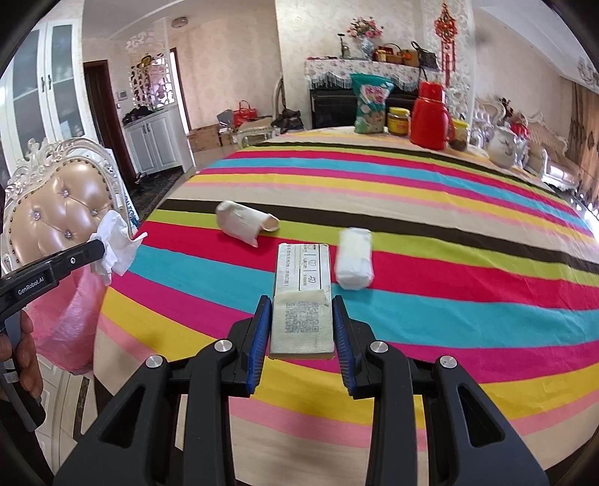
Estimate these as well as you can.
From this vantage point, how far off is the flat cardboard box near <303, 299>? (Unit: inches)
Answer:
5
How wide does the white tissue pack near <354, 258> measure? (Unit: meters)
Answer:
0.04
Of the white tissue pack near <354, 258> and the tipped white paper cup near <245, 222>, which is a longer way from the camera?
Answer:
tipped white paper cup
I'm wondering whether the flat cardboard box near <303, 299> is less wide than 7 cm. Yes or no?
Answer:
yes
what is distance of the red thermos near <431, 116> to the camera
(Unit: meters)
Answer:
0.58
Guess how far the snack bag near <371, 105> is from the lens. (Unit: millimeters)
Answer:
680
